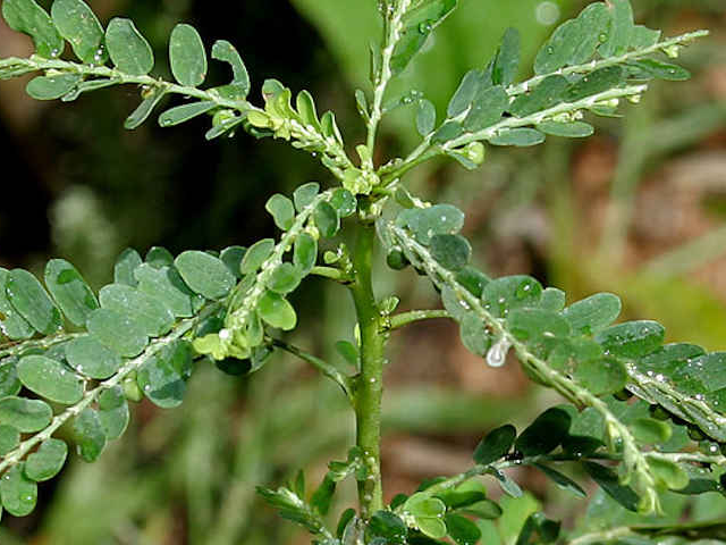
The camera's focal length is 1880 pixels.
- So how far is the leafy branch at (508, 338) from the main stem at (369, 369)? Report lengths in inches.
- The segment joining the leafy branch at (508, 338) and the main stem at (369, 369) has a length of 0.8 inches.
- How far does the camera sit from the leafy branch at (508, 338)? Report lengths in inches.
- The distance between the lens and the leafy branch at (508, 338) is 6.9 inches.
- Is the main stem at (369, 369) out past 5.2 inches from the camera? (yes/no)
- Yes
- Estimate the true distance between the spot at pixel (30, 463) and the spot at pixel (197, 298). Report lengths in inches.
- Between the spot at pixel (30, 463) and the spot at pixel (197, 298), the distance is 0.9 inches.
- So how far away from us is the spot at pixel (464, 143) in this picture? Report lengths in inches.
- The range from the camera to the spot at pixel (464, 143) is 7.4 inches.
- What distance separates the spot at pixel (197, 298) from the camera? Report lengths in inches.
- The camera's distance to the spot at pixel (197, 298) comes out to 7.3 inches.
- From where this photo was taken, how far away is the spot at pixel (30, 463)? Report lengths in inches.
- The spot at pixel (30, 463) is at a depth of 7.2 inches.
- Give me the direct distance from the spot at pixel (120, 346) to the spot at pixel (464, 143). Report lengths in inches.
- Taking depth into account, the spot at pixel (120, 346) and the spot at pixel (464, 143) are 1.6 inches apart.
